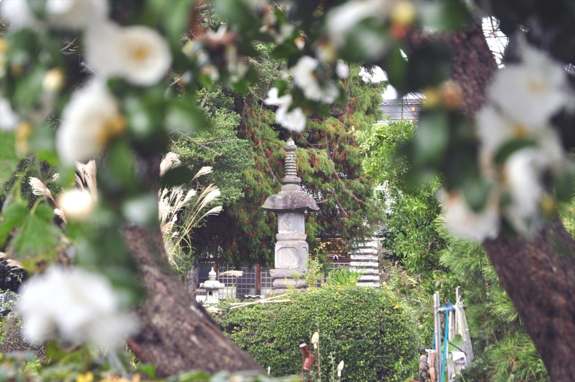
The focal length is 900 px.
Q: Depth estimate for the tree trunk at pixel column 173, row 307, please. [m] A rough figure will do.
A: approx. 3.5 metres
